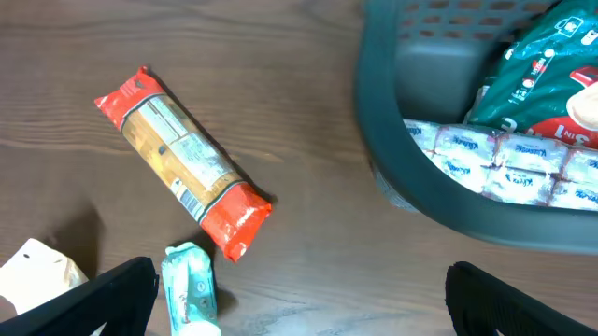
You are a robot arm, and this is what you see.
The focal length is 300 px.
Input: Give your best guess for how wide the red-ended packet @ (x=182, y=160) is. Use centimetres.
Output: 8.8 centimetres
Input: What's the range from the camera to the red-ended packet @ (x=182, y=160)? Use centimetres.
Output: 39.3 centimetres
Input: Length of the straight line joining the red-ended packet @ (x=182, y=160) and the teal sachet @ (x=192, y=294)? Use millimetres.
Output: 165 millimetres
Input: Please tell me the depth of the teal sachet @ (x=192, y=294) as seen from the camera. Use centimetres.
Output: 34.9 centimetres
